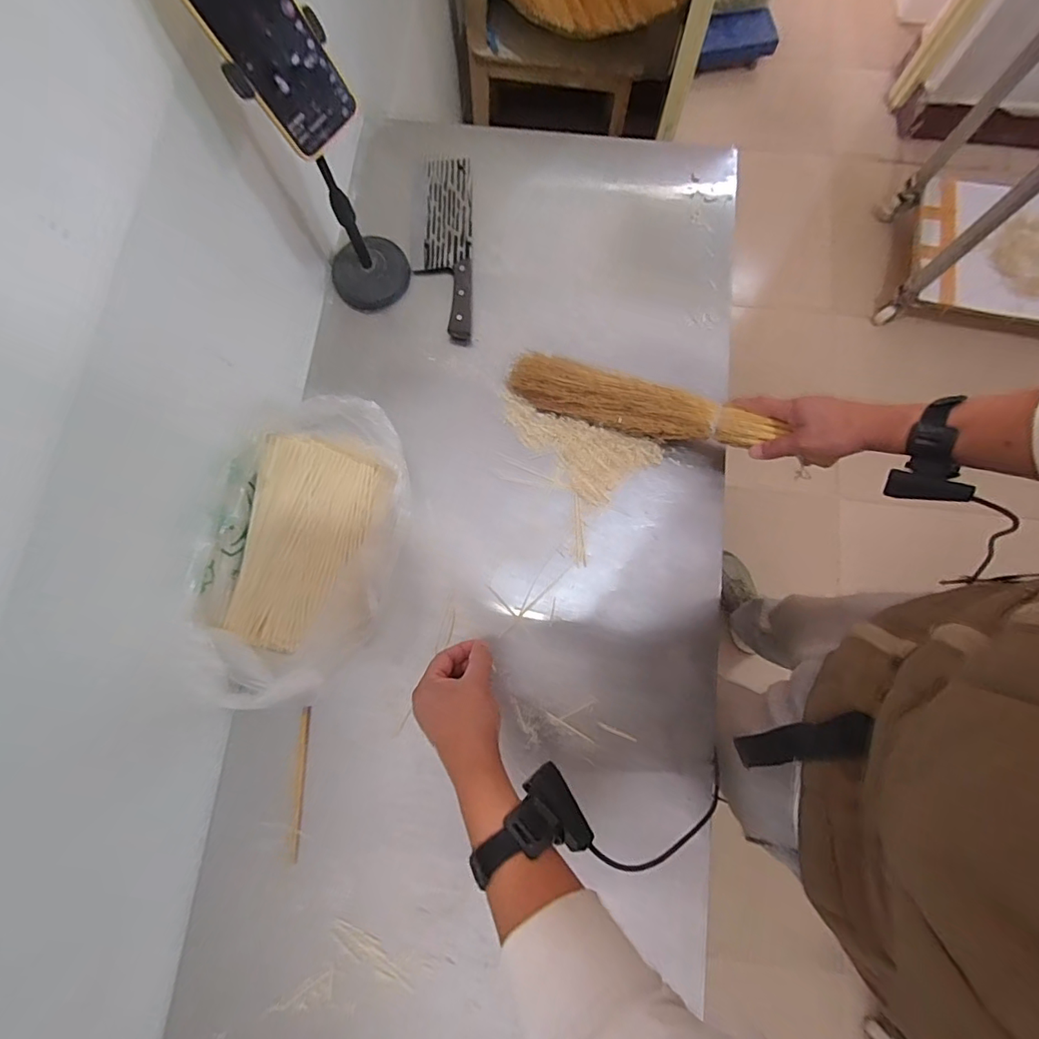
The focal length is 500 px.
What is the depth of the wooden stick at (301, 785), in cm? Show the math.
Opposite edges: (306, 706), (292, 862)
Actual span parallel to the image plane ≈ 18.9 cm
Span in pixels = √((306 − 292)² + (862 − 706)²) = 157 px
Distance = focal length × actual span ÷ span in pixels = 500 × 18.9 ÷ 157 = 60.2 cm
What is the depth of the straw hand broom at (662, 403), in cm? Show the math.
Opposite edges: (508, 372), (766, 442)
Actual span parallel to the image plane ≈ 35.2 cm
Span in pixels = √((766 − 508)² + (442 − 372)²) = 267 px
Distance = focal length × actual span ÷ span in pixels = 500 × 35.2 ÷ 267 = 65.9 cm
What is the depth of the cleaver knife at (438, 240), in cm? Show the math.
Opposite edges: (453, 157), (451, 343)
Actual span parallel to the image plane ≈ 27.8 cm
Span in pixels = √((453 − 451)² + (343 − 157)²) = 186 px
Distance = focal length × actual span ÷ span in pixels = 500 × 27.8 ÷ 186 = 74.7 cm
